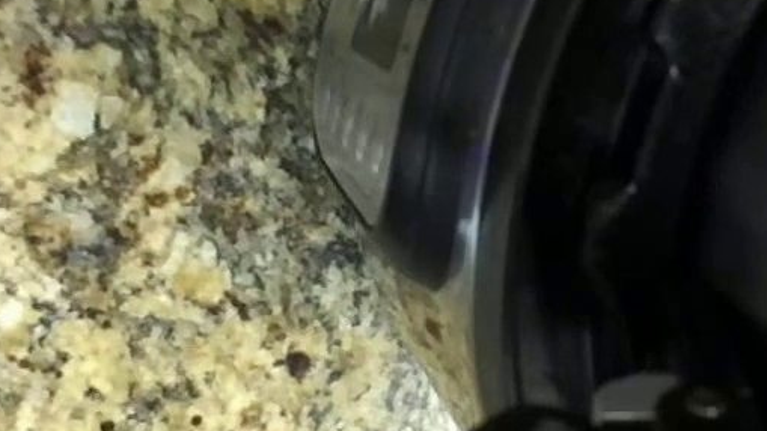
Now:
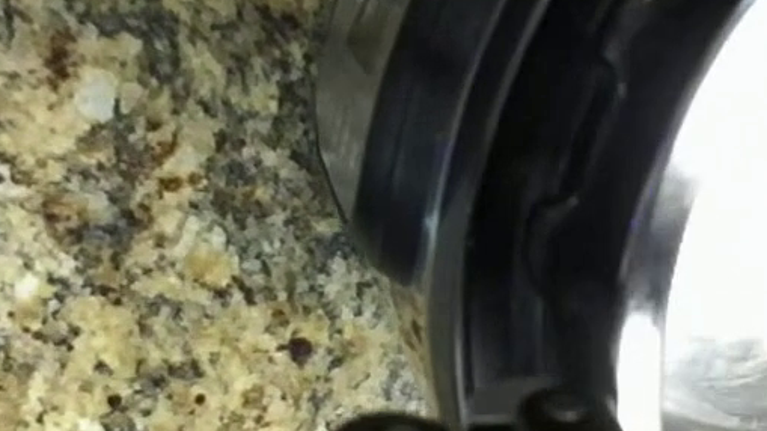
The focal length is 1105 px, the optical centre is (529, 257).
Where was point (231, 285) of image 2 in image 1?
[224, 301]
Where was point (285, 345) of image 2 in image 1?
[282, 360]
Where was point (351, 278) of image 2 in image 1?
[347, 287]
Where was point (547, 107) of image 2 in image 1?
[595, 94]
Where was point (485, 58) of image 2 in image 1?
[524, 46]
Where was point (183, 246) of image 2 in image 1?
[172, 263]
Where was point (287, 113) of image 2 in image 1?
[274, 121]
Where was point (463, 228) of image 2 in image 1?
[508, 222]
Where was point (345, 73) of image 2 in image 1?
[358, 72]
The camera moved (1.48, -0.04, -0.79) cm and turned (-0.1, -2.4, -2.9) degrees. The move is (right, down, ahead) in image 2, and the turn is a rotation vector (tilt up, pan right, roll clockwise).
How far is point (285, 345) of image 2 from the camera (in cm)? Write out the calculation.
In image 1: (282, 360)
Lens distortion: small
With the camera's turn undone = (282, 360) rotated by (0.1, 2.4, 2.9) degrees = (325, 346)
Disparity in x = 325 − 285 = 40 px
Pixels from centre = 325 − 529 = -204 px
Depth = (focal length × move right − pixels from centre × move ahead) / disparity = (1105 × 1.48 − (-204) × (-0.79)) / 40 = (1635.4 − 161.16) / 40 = 1474.24 / 40 = 36.9 cm
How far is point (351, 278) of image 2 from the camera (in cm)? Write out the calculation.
In image 1: (347, 287)
Lens distortion: small
With the camera's turn undone = (347, 287) rotated by (0.1, 2.4, 2.9) degrees = (393, 277)
Disparity in x = 393 − 351 = 42 px
Pixels from centre = 393 − 529 = -136 px
Depth = (focal length × move right − pixels from centre × move ahead) / disparity = (1105 × 1.48 − (-136) × (-0.79)) / 42 = (1635.4 − 107.44) / 42 = 1527.96 / 42 = 36.4 cm
